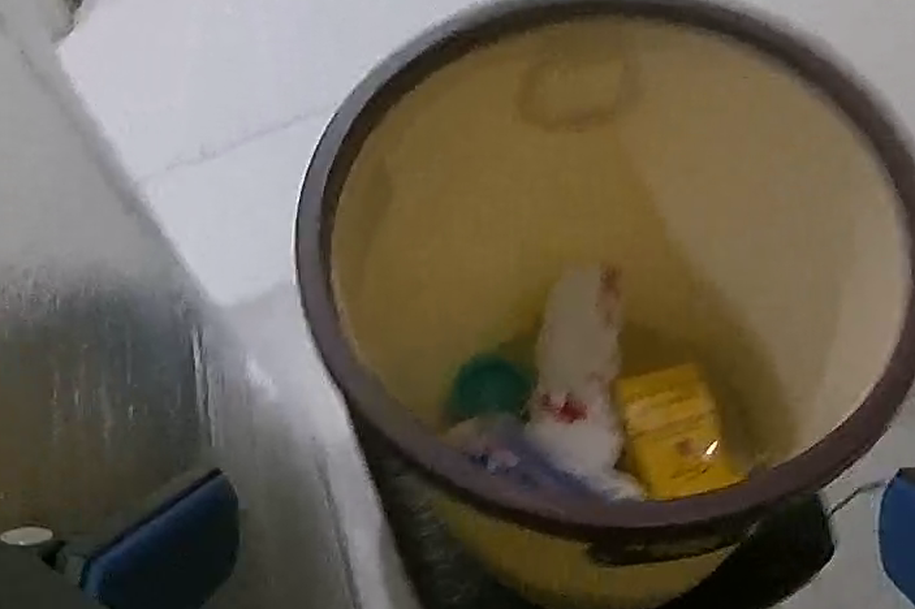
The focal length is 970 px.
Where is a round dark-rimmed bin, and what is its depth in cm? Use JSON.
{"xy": [665, 138], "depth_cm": 49.7}
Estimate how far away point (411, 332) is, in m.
0.502
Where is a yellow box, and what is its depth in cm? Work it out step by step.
Pixel: (680, 454)
Edge pixels: (626, 444), (720, 422)
Size in the image = sqrt((720 - 626)^2 + (444 - 422)^2) = 97 px
Actual size: about 5.7 cm
Distance from the camera = focal length * actual size / size in the image = 970 * 5.7 / 97 = 57.0 cm
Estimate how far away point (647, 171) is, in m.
0.521
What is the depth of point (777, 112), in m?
0.442
